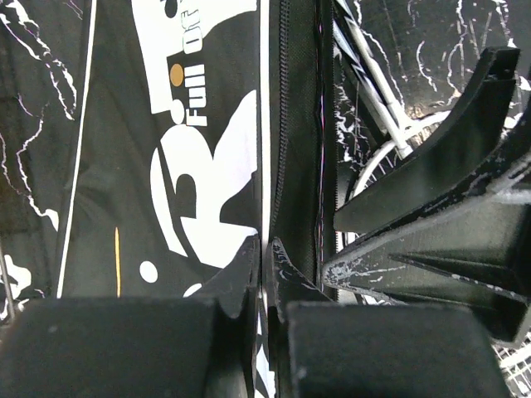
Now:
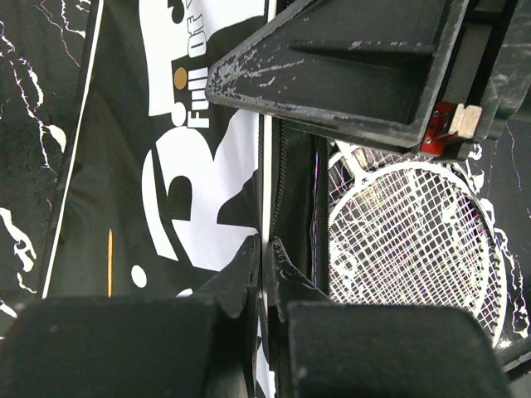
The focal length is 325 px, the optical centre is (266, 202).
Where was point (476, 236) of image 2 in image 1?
out of view
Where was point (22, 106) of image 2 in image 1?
[60, 109]
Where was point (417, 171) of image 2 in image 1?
hidden
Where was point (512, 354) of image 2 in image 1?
out of view
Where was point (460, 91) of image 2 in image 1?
out of view
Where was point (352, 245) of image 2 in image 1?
hidden
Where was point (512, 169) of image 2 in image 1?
out of view
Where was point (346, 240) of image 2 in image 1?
hidden
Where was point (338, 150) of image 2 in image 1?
[390, 139]
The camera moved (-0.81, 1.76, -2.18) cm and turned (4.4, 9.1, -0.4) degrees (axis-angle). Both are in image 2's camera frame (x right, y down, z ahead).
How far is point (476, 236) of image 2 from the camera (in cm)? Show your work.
In image 1: out of view, so can't triangulate
Estimated depth ≈ 34.7 cm
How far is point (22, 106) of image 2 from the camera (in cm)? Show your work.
In image 1: (60, 109)
Lens distortion: small
Corrected for the turn = (60, 109) rotated by (-4.4, -9.1, 0.4) degrees = (-15, 124)
Parallax in x = -15 - 22 = -37 px
Pixels from centre = -15 - 266 = -281 px
Depth = (focal length · move right - pixels from centre · move ahead) / parallax = (325 · (-0.81) - (-281) · (-2.18)) / (-37) = (-263.25 - 612.58) / (-37) = -875.83 / (-37) = 23.7 cm
